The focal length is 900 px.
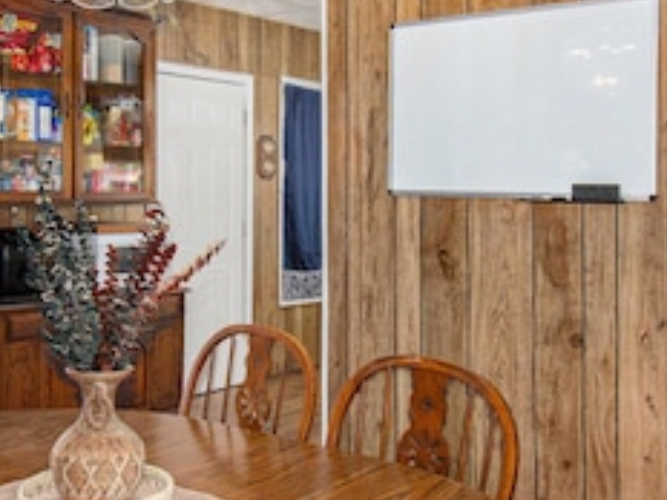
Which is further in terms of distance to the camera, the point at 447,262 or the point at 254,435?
the point at 447,262

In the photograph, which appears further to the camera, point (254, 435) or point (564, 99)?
point (564, 99)

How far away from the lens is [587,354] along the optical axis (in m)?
2.81

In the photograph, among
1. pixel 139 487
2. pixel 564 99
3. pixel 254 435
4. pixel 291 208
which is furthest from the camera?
pixel 291 208

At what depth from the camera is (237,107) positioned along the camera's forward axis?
5.81m

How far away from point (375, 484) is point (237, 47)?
4.36 metres

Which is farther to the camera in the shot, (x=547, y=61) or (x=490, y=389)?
(x=547, y=61)

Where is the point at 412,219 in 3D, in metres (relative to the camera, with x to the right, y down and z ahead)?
(0.27, -0.11, 3.19)

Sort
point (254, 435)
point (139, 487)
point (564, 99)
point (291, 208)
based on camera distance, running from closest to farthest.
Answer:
point (139, 487) → point (254, 435) → point (564, 99) → point (291, 208)

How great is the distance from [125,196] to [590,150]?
261cm

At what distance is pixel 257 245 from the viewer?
6.02m

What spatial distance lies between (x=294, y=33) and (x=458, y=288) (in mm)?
3630

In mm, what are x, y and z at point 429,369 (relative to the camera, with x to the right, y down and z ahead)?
(212, 267, 2062)

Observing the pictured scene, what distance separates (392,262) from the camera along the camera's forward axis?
3.26m

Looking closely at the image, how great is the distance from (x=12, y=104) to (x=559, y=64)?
2498mm

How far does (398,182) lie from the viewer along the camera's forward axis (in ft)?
10.6

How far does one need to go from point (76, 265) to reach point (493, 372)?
1.83 meters

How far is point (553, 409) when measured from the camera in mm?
2882

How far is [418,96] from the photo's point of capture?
3.16 m

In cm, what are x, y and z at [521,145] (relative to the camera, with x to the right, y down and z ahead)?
(60, -34, 295)

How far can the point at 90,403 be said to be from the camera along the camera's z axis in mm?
1572

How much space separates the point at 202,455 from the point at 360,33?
6.07 ft

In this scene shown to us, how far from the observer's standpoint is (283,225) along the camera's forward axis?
6183mm
